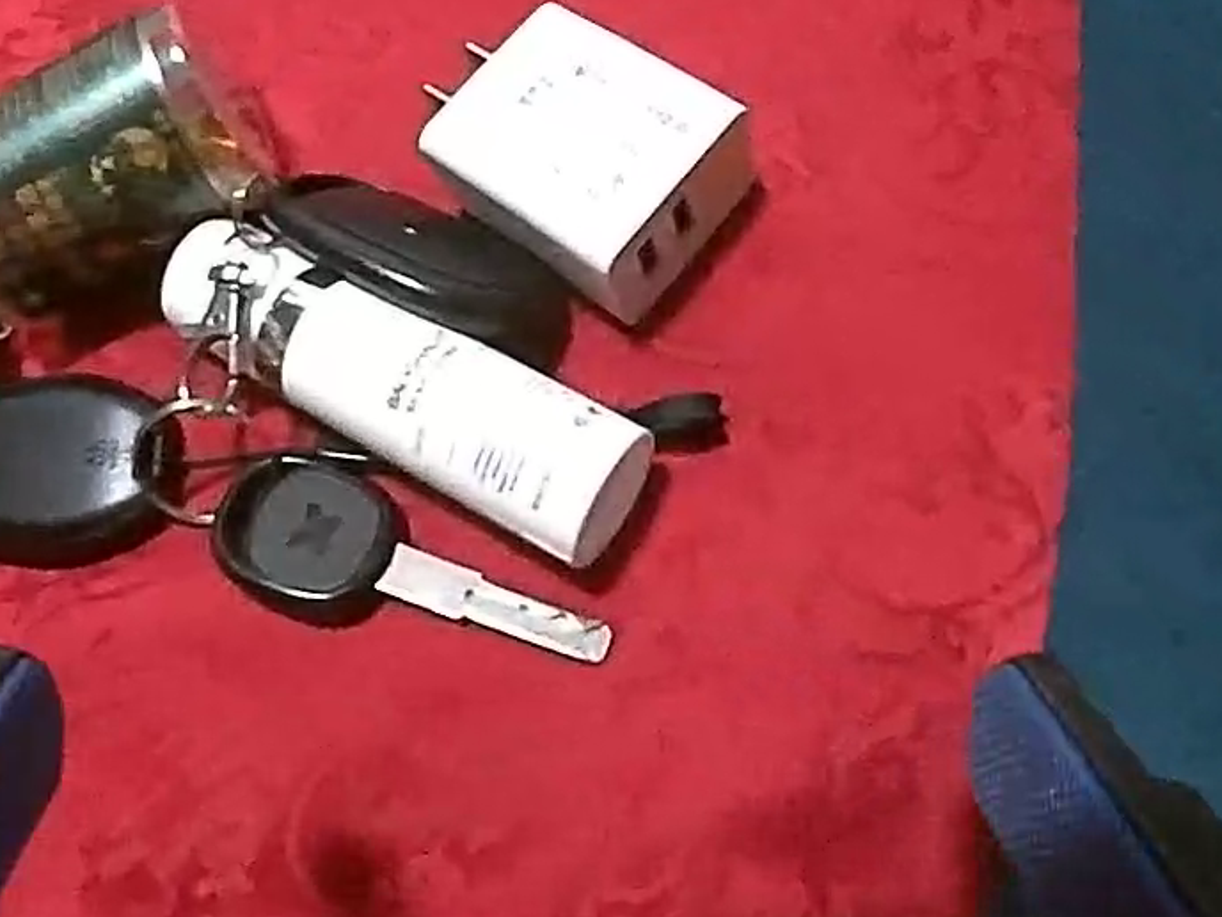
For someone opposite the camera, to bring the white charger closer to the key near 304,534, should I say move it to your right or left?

right

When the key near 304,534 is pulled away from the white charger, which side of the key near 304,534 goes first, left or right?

left

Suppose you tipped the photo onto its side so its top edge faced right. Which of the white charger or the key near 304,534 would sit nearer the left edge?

the key

